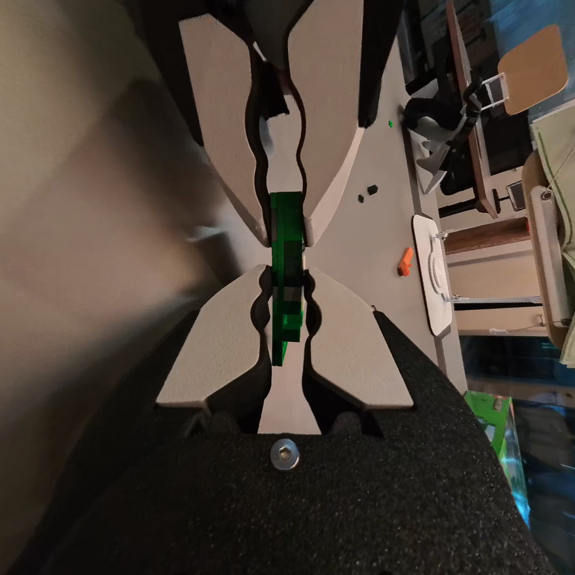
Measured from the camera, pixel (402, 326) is 34.9 centimetres away.
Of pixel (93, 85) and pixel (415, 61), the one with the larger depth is pixel (415, 61).
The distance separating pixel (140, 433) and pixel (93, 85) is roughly 16.0 centimetres.
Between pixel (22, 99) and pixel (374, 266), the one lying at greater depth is pixel (374, 266).
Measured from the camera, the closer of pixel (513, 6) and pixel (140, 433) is pixel (140, 433).
